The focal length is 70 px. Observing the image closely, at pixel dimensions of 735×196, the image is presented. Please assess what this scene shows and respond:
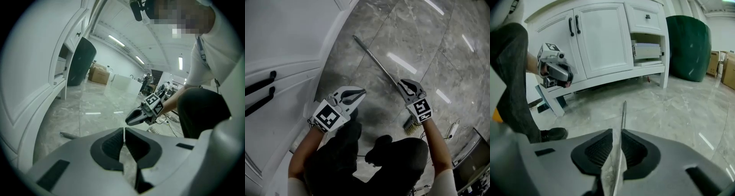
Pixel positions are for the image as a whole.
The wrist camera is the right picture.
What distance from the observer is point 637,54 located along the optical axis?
37.5 cm

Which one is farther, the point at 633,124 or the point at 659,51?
the point at 659,51

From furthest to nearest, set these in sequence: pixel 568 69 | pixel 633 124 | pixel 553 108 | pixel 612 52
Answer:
pixel 553 108 → pixel 612 52 → pixel 633 124 → pixel 568 69

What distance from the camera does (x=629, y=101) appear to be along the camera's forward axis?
460 millimetres

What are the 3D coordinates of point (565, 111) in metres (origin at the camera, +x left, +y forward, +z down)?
(0.398, 0.506, 0.119)

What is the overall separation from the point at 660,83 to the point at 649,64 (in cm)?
23.7

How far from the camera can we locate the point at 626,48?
0.330 m

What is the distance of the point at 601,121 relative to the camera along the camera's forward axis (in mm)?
358

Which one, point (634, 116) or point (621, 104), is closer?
point (634, 116)

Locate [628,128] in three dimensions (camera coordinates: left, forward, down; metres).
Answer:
(-0.070, 0.286, 0.139)

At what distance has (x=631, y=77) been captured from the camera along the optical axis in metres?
0.422

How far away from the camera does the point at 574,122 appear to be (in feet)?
1.265

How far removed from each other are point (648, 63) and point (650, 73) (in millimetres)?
74

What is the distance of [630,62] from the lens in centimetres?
37.3

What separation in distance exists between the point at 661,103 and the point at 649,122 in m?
0.184

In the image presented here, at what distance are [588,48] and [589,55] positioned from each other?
34 millimetres

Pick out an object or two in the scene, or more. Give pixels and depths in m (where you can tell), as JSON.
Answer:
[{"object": "thin metal handle", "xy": [624, 114], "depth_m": 0.354}, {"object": "dark green bin", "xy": [689, 46]}]

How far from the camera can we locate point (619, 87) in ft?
2.318
